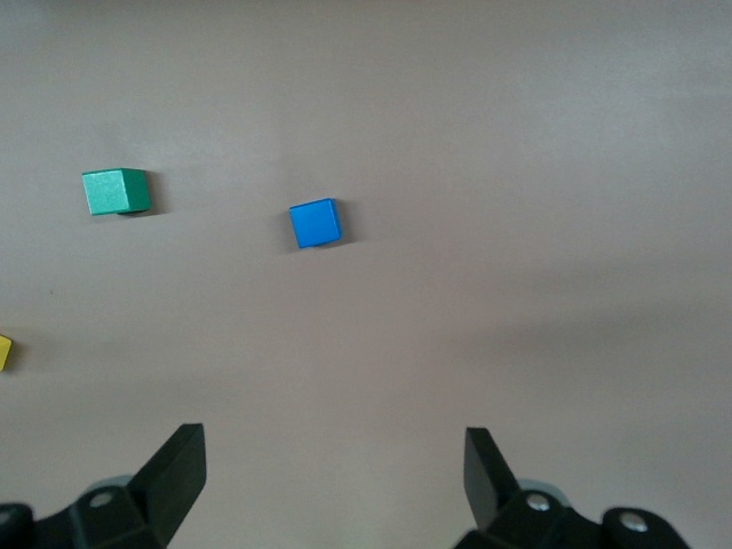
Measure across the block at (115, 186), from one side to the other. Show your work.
Actual size ≈ 4.9 cm
Edge pixels: (113, 169), (119, 213)
Size in pixels = √((119 − 113)² + (213 − 169)²) = 44 px
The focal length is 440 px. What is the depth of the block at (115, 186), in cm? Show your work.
Depth = focal length × actual size ÷ size in pixels = 440 × 4.9 ÷ 44 = 49.0 cm
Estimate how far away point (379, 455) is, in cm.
61.6
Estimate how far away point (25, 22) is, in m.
0.526
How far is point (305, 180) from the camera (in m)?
0.552
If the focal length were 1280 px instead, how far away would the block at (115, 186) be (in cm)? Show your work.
Depth = focal length × actual size ÷ size in pixels = 1280 × 4.9 ÷ 44 = 142.5 cm
